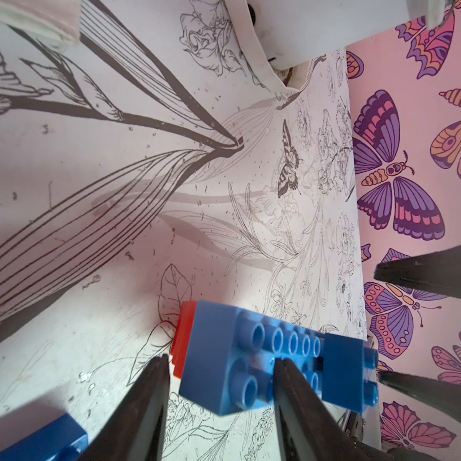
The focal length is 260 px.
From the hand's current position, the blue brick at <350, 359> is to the right.
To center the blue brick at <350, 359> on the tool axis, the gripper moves 6.6 centimeters right and 3.0 centimeters down.
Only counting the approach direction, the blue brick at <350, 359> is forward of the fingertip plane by 2.8 centimeters.
